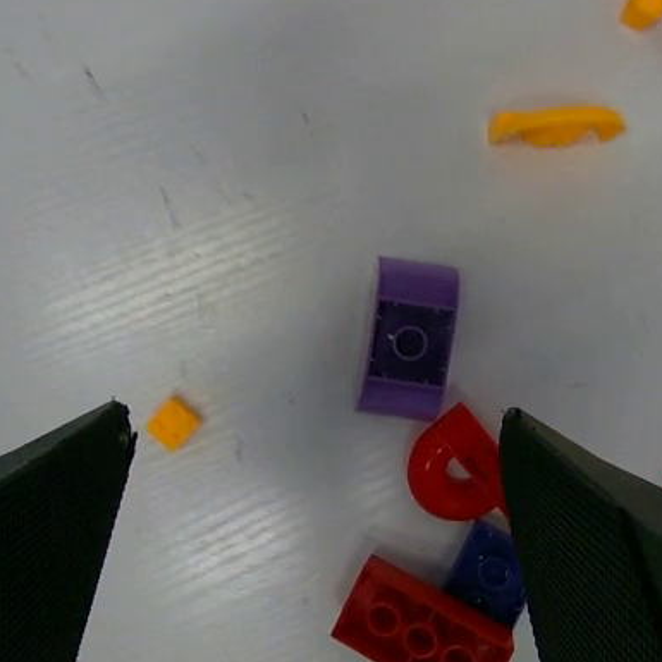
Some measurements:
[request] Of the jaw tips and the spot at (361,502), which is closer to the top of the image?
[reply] The jaw tips are closer to the top edge than the spot at (361,502).
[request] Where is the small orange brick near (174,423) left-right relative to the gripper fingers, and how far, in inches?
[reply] The side-to-side move that centers the gripper on the small orange brick near (174,423) is 2.4 inches left.
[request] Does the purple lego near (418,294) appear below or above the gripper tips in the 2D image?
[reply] In the 2D image, the purple lego near (418,294) is above the gripper tips.
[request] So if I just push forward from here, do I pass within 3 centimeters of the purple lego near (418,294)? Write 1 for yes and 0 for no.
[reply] 0
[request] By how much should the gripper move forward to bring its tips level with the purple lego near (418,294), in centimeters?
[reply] The approach depth from the fingertips to the purple lego near (418,294) is about 9.3 centimeters.
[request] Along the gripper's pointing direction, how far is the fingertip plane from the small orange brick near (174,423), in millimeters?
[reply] The forward distance from the fingertips along the approach axis to the small orange brick near (174,423) is 63 millimeters.
